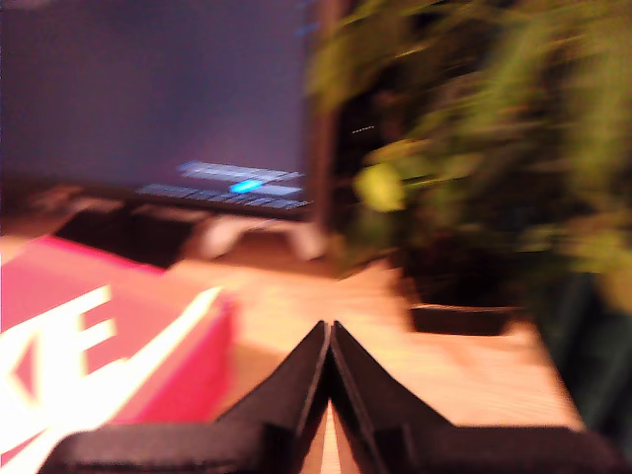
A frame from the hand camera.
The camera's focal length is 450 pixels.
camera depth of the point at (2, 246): 61.4 cm
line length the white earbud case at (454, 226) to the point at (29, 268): white earbud case not found
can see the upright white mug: no
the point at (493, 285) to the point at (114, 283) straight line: 41.3 cm
